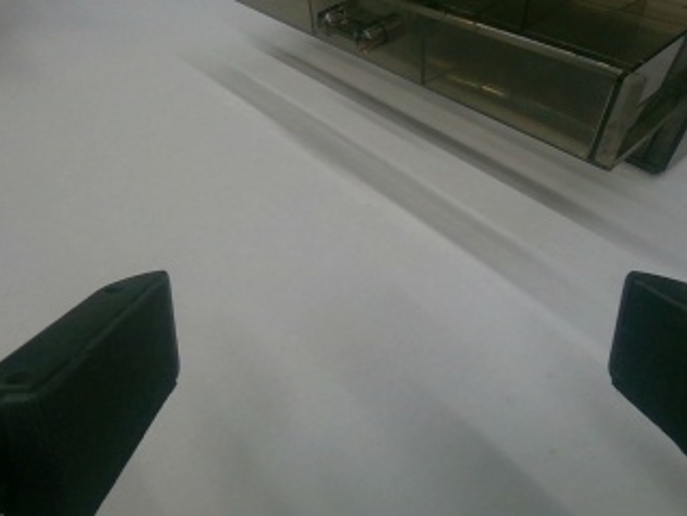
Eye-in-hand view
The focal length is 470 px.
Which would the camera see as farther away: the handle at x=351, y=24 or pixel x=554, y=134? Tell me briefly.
The handle at x=351, y=24 is the more distant one.
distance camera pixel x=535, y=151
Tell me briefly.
21.6 cm.
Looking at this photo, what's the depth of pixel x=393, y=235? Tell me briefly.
About 17.8 cm.
